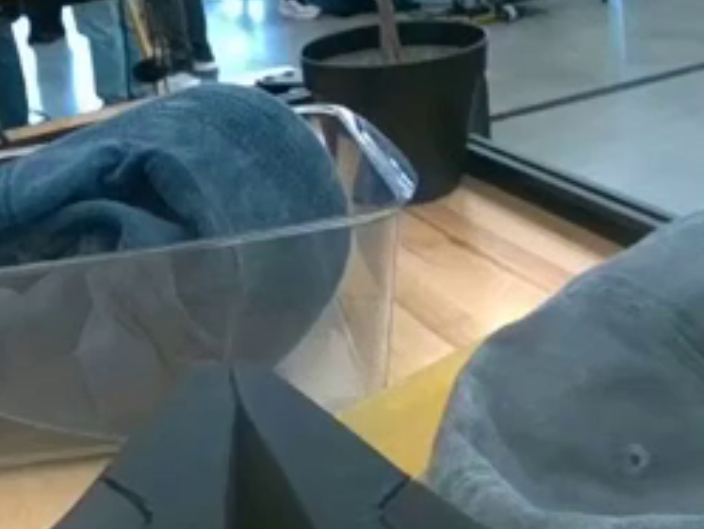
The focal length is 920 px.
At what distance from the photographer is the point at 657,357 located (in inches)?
9.93

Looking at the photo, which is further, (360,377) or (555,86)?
(555,86)

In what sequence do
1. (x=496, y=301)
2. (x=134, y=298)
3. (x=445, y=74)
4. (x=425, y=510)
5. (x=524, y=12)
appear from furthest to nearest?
(x=524, y=12) > (x=445, y=74) > (x=496, y=301) > (x=134, y=298) > (x=425, y=510)

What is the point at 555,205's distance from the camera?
0.585 meters

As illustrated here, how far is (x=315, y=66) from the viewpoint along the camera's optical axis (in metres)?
0.591

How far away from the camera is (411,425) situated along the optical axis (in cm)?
29.2

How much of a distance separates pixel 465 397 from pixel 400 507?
18.1cm

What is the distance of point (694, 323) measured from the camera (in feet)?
0.833

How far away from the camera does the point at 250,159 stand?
1.361ft

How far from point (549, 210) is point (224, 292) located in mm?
287

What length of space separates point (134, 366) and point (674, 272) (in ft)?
0.648

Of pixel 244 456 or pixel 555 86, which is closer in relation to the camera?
pixel 244 456

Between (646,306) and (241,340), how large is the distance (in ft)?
0.526

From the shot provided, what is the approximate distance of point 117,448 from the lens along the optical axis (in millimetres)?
377

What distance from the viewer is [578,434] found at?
248 millimetres

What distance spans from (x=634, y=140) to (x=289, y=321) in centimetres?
275.8

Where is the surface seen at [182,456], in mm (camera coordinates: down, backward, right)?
(16, -78, -15)

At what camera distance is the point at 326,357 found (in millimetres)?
385

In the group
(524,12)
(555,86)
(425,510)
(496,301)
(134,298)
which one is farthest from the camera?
(524,12)

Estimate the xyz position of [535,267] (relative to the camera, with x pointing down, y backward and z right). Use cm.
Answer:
(0.1, -52.0, 9.3)

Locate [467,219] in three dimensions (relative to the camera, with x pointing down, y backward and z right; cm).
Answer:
(-2.7, -57.9, 6.6)

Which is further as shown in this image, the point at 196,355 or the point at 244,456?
the point at 196,355

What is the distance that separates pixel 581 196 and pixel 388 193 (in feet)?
0.710
